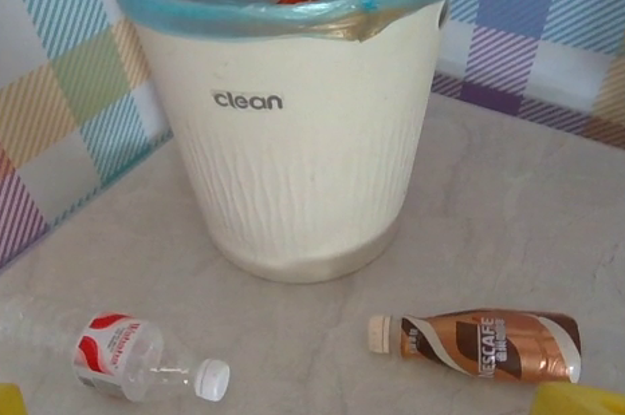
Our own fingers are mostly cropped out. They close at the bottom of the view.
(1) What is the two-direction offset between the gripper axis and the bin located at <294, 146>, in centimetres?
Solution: The sideways and vertical offset from the gripper's axis to the bin located at <294, 146> is 1.6 centimetres right and 5.5 centimetres down.
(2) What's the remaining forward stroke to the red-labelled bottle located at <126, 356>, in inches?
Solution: In the pointing direction, the distance still to close between the jaws and the red-labelled bottle located at <126, 356> is 10.2 inches.
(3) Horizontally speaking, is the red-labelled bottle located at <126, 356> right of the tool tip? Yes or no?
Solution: No.
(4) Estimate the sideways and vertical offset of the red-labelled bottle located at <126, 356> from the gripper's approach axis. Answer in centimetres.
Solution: Aligning the claw with the red-labelled bottle located at <126, 356> in the tool frame takes 11.7 centimetres left and 21.5 centimetres down.
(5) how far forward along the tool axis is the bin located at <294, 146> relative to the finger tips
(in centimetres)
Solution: Along where the gripper points, the separation between its tips and the bin located at <294, 146> is 30.5 centimetres.
